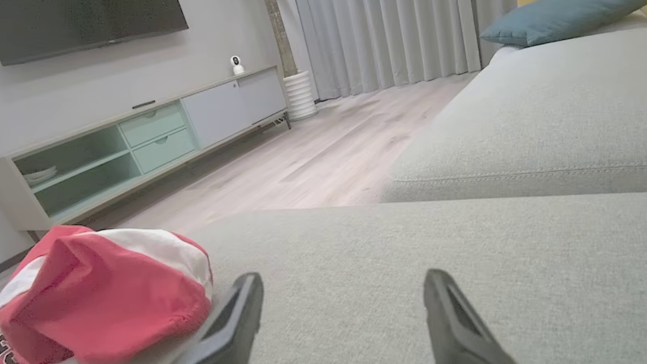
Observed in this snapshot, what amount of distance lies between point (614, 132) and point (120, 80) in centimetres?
266.8

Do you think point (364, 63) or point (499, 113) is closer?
point (499, 113)

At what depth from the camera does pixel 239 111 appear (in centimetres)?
297.6

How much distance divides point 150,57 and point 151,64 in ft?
0.157

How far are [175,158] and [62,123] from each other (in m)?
0.586

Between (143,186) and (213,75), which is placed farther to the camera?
(213,75)

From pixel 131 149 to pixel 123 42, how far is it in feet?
2.416

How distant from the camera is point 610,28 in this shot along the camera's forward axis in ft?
4.663

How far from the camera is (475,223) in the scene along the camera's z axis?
0.360 meters

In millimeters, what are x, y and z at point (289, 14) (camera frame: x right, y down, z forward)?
(-312, -1548, 4077)

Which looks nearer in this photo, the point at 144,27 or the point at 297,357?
the point at 297,357

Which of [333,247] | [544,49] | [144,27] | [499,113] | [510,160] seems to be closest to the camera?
[333,247]

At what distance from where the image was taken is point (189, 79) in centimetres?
303.4

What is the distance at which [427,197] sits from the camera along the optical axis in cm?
61.9

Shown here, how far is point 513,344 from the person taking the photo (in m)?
0.207

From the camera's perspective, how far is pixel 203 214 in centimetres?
190.5

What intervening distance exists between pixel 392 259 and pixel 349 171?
156.4cm

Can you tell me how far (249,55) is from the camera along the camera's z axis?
11.814 feet

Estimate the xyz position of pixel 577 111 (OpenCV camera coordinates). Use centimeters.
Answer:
(38.4, -10.6, 61.4)

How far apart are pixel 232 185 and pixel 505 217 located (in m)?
2.006

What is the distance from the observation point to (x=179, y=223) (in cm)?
188.7

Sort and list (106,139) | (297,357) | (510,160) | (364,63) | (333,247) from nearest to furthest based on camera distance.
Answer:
(297,357) < (333,247) < (510,160) < (106,139) < (364,63)

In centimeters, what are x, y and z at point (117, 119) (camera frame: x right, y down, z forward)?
(-107.1, -31.4, 219.3)
